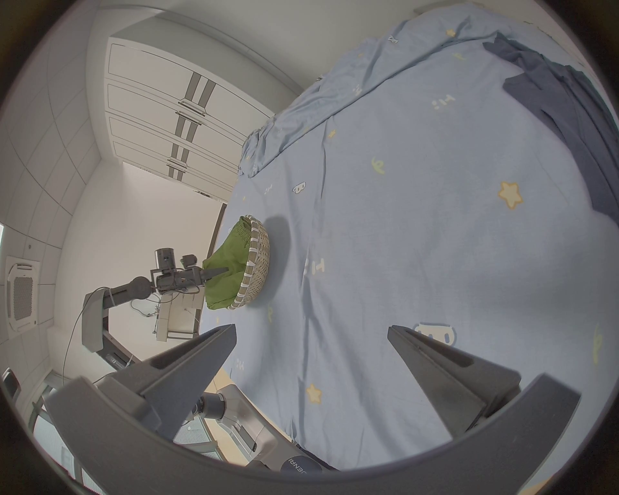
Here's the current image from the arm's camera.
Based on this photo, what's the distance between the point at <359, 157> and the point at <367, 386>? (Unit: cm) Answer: 42.3
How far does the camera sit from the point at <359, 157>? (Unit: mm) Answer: 331
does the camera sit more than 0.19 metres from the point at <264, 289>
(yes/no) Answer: Yes.
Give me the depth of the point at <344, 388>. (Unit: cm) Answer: 20.9
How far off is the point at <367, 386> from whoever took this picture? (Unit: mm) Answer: 187
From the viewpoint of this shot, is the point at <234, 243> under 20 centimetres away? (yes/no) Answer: No.
